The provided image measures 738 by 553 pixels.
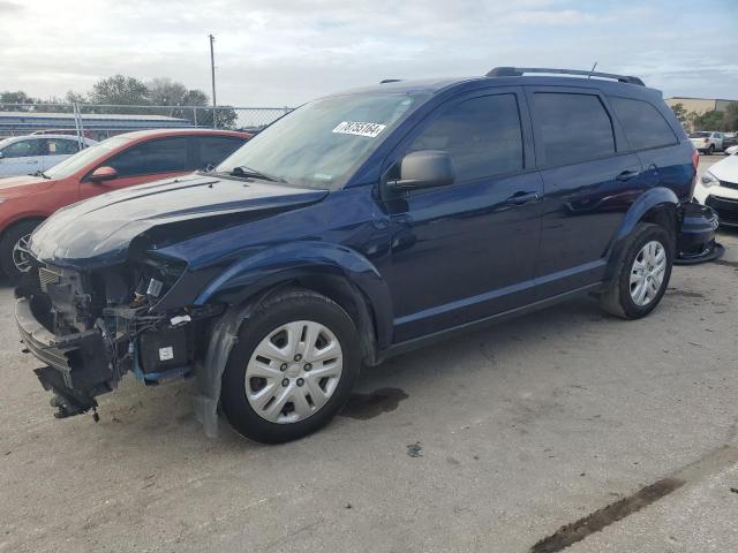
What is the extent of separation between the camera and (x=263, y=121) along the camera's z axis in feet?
46.7

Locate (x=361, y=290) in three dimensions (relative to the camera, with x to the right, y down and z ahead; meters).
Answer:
(-0.04, 0.08, 3.23)

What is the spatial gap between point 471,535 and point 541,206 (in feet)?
7.44

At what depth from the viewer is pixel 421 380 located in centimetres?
386

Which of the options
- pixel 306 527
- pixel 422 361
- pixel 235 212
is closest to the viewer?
pixel 306 527

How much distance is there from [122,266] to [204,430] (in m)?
0.90

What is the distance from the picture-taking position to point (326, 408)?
3.18 m

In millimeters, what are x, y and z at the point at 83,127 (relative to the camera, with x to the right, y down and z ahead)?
(-6737, -3525, 14133)

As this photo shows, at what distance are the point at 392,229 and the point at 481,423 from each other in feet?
3.86

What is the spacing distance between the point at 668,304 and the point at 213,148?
5470mm

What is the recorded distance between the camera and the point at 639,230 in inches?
185

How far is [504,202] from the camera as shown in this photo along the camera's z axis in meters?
3.74

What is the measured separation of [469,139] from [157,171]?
465cm

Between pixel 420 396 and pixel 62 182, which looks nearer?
pixel 420 396

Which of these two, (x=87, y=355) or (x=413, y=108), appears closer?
(x=87, y=355)

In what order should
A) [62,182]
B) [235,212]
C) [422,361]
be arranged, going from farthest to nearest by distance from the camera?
1. [62,182]
2. [422,361]
3. [235,212]

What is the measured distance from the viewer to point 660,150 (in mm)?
4867

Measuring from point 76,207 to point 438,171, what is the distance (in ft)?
7.15

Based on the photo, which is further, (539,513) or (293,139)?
(293,139)

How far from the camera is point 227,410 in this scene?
9.46 feet

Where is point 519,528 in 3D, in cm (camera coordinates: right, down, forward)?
(61, 103, 245)

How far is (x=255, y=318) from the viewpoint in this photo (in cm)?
286

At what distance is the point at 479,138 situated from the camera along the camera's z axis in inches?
147
